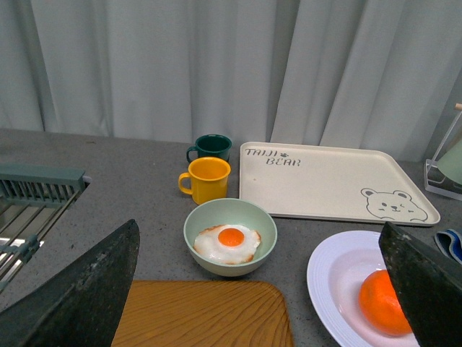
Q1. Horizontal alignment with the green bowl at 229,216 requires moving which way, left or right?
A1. left

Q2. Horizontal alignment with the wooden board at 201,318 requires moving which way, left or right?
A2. left

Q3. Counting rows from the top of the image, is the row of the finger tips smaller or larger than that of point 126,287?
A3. smaller

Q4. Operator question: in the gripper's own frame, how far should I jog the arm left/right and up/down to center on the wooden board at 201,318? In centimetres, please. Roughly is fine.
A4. left 4 cm and down 25 cm

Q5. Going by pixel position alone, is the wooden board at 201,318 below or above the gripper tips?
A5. below

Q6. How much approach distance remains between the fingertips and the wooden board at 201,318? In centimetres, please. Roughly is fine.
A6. 13 cm

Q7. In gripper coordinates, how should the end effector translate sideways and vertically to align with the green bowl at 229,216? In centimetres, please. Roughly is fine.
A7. left 1 cm and down 22 cm

